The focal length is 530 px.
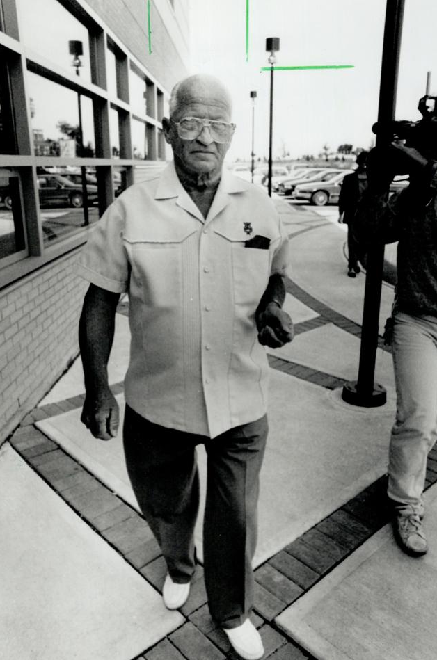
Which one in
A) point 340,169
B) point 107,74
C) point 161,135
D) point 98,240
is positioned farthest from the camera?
point 340,169

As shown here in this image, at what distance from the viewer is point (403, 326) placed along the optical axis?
8.39 feet

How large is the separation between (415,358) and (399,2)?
7.24 ft

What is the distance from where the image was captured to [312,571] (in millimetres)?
2367

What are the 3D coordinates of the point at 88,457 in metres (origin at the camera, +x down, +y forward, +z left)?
(0.77, 3.22, 0.79)

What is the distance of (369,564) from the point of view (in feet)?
7.95

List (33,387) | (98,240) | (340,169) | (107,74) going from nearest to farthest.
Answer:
(98,240)
(33,387)
(107,74)
(340,169)

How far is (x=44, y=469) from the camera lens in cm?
308

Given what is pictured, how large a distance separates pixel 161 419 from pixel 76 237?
3883mm

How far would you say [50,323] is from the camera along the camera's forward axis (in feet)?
14.1

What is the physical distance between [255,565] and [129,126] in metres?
6.88

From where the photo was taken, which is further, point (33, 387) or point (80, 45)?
point (80, 45)

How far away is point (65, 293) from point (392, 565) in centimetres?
347

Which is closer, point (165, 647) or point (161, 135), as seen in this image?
point (165, 647)

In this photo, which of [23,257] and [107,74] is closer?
[23,257]

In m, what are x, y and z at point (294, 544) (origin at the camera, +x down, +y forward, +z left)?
(1.02, 2.53, -0.36)

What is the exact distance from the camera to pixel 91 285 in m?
1.82

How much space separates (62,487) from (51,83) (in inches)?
141

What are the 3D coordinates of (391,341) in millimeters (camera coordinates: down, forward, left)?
(55, 2679, -866)

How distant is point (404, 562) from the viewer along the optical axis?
2.45 m

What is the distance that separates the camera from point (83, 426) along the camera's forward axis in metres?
3.61

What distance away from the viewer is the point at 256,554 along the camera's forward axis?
96.9 inches

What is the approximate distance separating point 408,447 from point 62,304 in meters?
3.21
